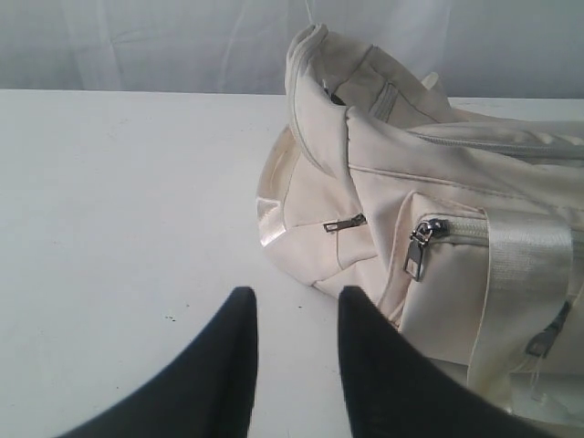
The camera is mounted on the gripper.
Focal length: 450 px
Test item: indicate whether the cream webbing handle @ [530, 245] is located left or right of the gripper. right
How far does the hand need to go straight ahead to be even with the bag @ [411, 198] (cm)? 12.9 centimetres
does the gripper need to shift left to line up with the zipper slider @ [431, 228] no
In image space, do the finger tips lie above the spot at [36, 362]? yes
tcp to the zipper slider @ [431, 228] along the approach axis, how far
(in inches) 4.1 inches
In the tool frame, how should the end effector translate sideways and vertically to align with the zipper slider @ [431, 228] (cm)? 6.8 centimetres right / 2.1 centimetres down
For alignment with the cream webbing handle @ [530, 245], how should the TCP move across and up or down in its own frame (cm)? 11.3 centimetres right / 2.5 centimetres down
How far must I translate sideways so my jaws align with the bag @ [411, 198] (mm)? 64 millimetres right
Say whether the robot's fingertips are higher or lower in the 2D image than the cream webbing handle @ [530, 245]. lower
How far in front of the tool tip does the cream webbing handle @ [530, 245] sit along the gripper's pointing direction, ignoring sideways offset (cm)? 9.4 centimetres
